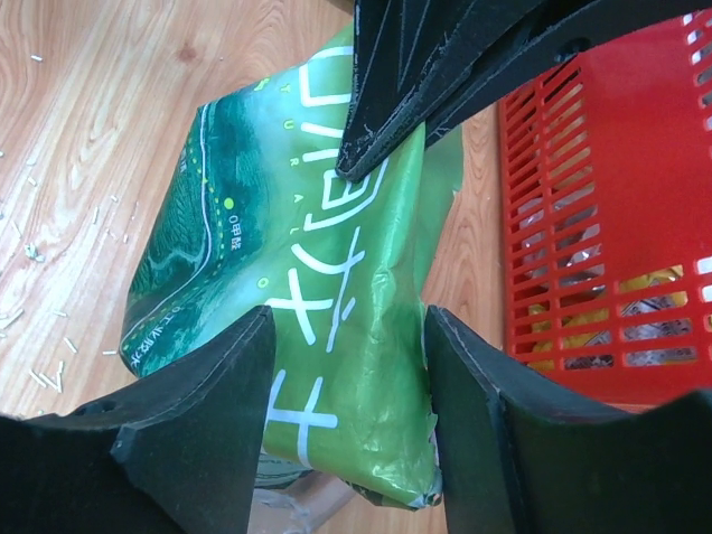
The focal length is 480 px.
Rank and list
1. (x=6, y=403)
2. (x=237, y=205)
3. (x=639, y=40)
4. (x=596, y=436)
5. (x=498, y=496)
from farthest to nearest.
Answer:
(x=639, y=40), (x=6, y=403), (x=237, y=205), (x=498, y=496), (x=596, y=436)

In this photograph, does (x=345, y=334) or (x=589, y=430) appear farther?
(x=345, y=334)

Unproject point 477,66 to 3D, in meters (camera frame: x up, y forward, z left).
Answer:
(0.059, 0.141, -0.036)

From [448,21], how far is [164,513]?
129mm

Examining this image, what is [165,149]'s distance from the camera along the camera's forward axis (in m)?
0.317

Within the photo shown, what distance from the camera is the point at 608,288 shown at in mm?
304

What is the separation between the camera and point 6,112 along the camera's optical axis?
0.279 meters

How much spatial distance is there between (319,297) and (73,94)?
25.3 centimetres

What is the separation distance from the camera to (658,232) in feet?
0.915

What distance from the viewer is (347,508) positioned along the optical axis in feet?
0.990

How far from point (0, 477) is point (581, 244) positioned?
34.8cm

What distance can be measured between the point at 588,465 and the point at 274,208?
0.156 meters

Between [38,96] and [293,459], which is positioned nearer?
[293,459]

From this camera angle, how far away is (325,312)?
14.7 centimetres

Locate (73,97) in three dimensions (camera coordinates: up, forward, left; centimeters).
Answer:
(10.7, 29.9, 18.0)

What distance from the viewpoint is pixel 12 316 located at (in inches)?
9.86

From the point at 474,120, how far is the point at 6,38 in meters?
0.377

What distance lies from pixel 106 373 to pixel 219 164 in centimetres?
14.6

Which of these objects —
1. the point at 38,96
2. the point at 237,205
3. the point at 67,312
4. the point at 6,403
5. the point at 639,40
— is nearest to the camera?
the point at 237,205

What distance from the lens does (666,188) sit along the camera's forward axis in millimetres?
279

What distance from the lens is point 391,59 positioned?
153mm

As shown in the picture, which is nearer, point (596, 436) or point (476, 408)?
point (596, 436)

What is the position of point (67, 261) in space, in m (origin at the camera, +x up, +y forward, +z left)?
(0.003, 0.270, 0.165)
